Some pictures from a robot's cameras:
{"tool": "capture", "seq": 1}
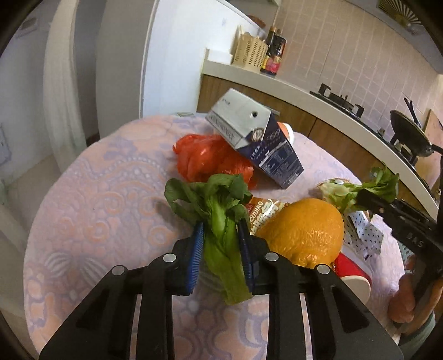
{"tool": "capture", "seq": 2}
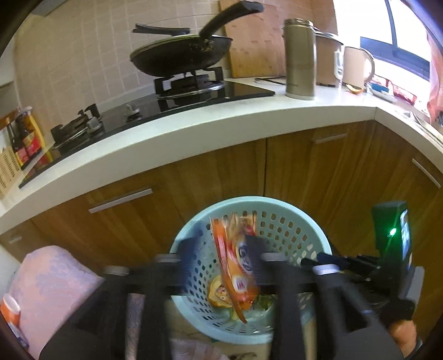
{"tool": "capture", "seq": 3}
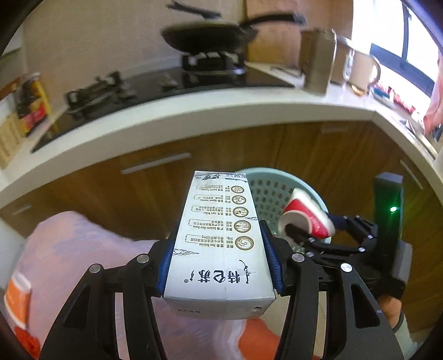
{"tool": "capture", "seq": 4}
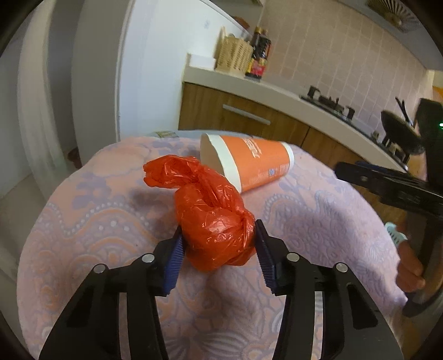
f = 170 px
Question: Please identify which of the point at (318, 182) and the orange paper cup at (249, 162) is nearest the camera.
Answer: the orange paper cup at (249, 162)

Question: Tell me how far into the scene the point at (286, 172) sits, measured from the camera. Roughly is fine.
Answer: around 23 cm

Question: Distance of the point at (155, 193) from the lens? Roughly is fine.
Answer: around 18 cm

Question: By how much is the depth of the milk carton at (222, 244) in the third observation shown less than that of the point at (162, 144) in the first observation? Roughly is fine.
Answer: 14 cm

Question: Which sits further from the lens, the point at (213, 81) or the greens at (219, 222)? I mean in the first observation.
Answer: the point at (213, 81)

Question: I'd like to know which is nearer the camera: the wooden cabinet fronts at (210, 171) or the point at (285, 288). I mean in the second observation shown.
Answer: the point at (285, 288)

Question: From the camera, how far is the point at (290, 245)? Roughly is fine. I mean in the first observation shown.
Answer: around 10 cm

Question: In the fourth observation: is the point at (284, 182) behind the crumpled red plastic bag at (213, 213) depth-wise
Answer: yes

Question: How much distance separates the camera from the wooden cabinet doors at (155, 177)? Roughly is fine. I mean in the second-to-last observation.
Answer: around 36 cm

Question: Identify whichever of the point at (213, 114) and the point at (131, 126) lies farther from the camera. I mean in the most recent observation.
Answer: the point at (213, 114)

